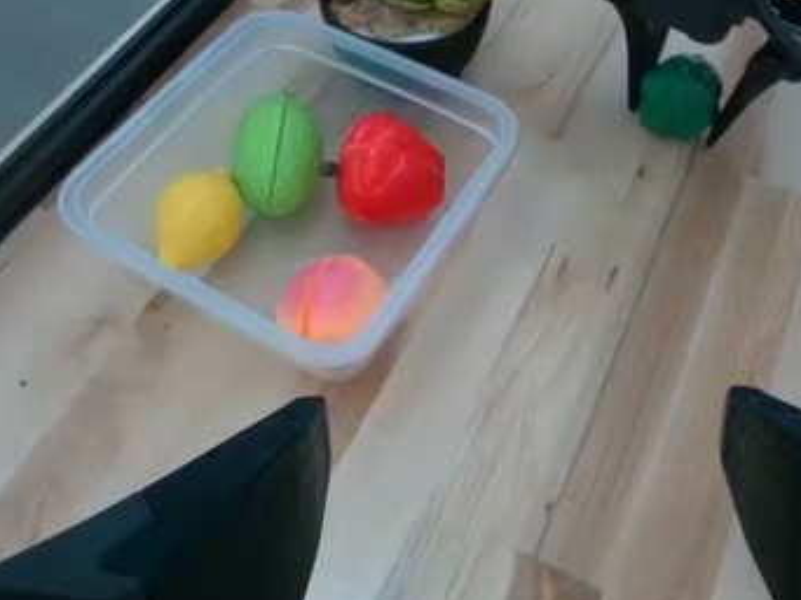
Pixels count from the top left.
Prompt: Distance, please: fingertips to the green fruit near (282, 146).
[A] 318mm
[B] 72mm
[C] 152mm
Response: A

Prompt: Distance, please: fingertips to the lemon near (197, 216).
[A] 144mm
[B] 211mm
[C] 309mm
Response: C

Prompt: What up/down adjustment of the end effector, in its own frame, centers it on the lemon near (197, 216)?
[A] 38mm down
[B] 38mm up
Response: A

